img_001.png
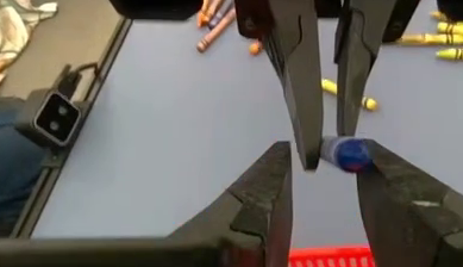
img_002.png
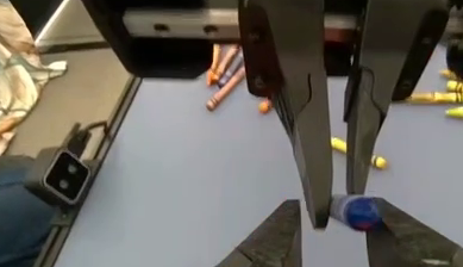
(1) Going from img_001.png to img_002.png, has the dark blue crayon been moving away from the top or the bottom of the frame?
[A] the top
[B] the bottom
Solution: A
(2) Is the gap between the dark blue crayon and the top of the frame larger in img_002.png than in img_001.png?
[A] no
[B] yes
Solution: B
